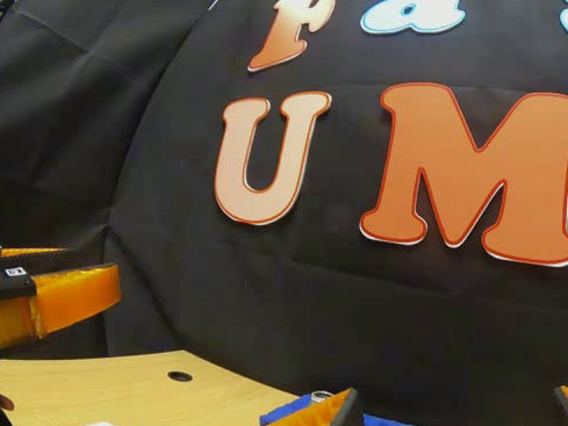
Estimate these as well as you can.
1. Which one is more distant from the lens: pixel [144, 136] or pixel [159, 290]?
Pixel [144, 136]
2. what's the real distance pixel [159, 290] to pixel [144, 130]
166 millimetres
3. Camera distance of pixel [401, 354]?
171 millimetres
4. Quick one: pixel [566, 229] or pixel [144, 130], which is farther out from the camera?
Pixel [144, 130]
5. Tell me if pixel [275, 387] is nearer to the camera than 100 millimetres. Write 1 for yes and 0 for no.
0
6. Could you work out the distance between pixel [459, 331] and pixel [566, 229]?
76 millimetres
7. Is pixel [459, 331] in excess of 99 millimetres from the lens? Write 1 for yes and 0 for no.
1
